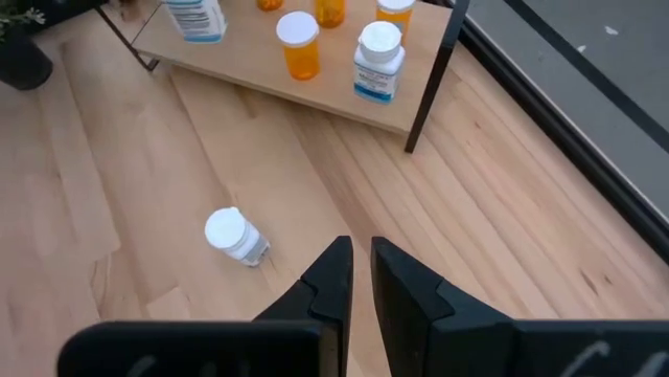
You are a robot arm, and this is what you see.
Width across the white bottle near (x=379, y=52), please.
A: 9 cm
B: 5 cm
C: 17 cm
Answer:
B
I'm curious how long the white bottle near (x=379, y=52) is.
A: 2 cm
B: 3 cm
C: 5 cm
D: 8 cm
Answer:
D
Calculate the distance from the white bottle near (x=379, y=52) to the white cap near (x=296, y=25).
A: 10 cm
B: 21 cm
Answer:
A
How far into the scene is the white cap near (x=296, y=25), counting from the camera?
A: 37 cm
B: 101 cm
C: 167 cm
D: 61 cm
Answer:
A
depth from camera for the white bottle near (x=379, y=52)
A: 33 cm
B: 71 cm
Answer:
A
